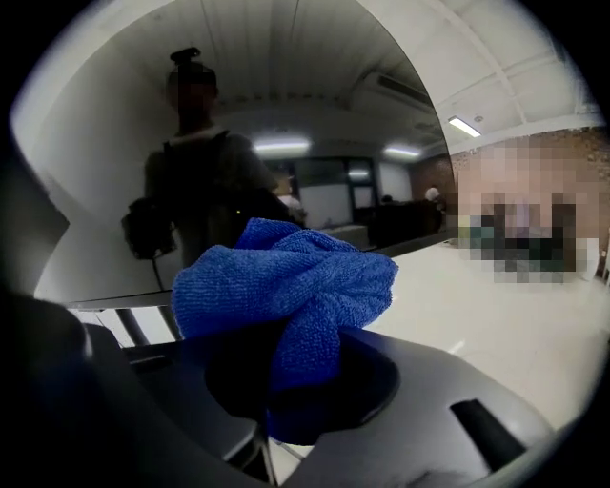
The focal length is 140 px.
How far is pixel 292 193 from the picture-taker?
3.380 meters

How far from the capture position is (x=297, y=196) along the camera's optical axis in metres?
3.431

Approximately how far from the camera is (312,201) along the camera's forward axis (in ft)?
11.565

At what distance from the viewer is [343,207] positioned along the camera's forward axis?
12.143 ft

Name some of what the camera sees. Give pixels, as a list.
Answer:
- blue folds [287, 287]

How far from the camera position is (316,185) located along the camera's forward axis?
3442 mm

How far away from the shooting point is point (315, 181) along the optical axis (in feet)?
11.170

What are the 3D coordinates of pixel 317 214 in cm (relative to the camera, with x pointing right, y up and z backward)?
(31.0, 75.5, -362.9)

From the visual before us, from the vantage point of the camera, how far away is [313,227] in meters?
3.670

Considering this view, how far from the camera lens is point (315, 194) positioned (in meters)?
3.501
